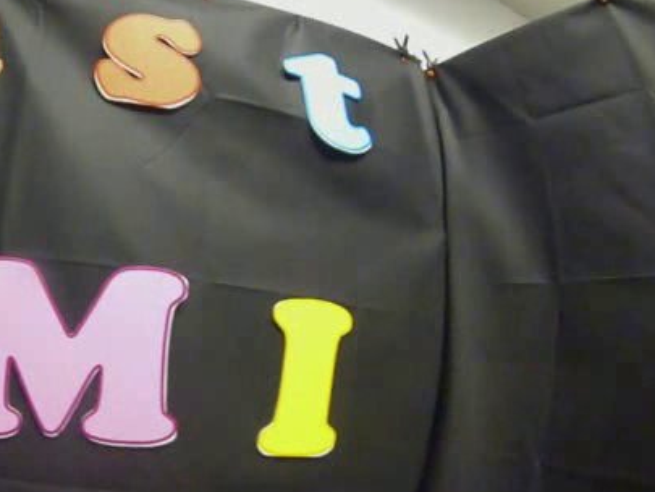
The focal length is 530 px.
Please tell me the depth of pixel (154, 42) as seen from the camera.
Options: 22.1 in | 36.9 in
36.9 in
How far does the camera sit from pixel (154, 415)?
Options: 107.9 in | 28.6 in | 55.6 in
28.6 in
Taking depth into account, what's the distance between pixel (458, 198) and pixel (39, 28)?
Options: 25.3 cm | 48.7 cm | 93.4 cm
93.4 cm
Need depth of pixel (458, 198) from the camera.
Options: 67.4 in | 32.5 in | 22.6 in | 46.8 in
46.8 in
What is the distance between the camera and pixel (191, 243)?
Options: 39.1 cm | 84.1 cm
84.1 cm
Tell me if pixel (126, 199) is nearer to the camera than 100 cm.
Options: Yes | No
Yes
